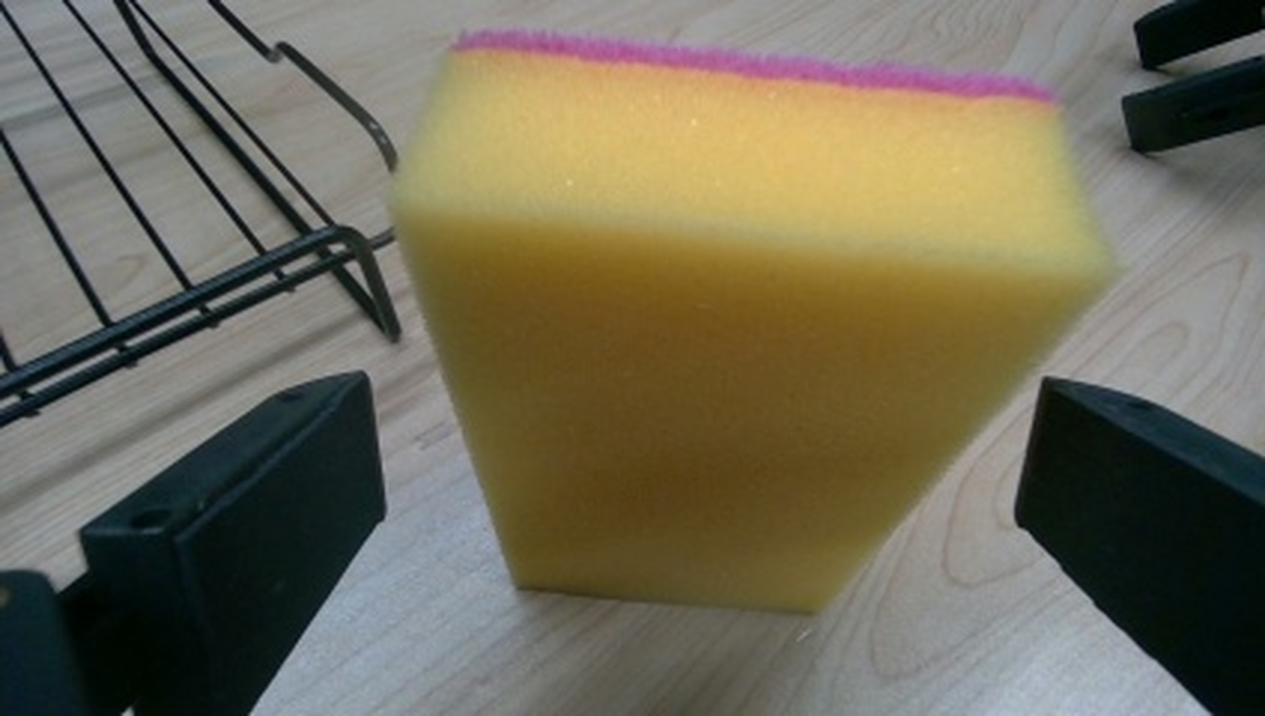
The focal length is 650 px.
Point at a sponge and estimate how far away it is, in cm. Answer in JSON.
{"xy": [738, 344], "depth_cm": 7.0}
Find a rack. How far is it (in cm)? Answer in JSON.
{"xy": [180, 255], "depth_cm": 20.0}
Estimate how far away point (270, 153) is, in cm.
22.7
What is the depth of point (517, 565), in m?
0.132
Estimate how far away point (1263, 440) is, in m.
0.178
